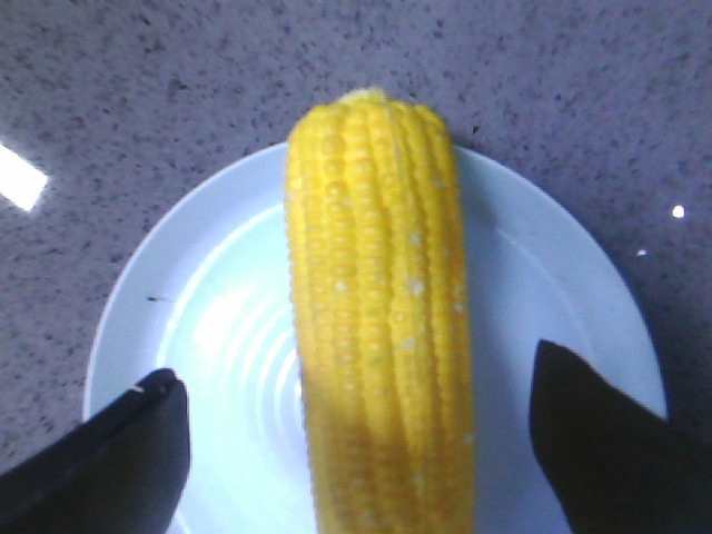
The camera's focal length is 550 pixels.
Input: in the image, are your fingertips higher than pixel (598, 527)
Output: Yes.
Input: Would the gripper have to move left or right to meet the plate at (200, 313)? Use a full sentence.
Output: In this image, the plate at (200, 313) sits on the gripper's left.
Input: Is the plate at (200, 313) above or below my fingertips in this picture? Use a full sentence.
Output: In the picture, the plate at (200, 313) is above the fingertips.
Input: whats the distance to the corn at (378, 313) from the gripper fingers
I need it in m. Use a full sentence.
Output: The gap between the jaw tips and the corn at (378, 313) is about 0.030 m.
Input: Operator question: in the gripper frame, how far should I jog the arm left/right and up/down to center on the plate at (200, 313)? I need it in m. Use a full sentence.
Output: The gripper should go 0.060 m to the left and 0.021 m down.
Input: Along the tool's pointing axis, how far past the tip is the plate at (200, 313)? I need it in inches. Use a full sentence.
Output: The approach depth from the fingertips to the plate at (200, 313) is about 3.3 in.
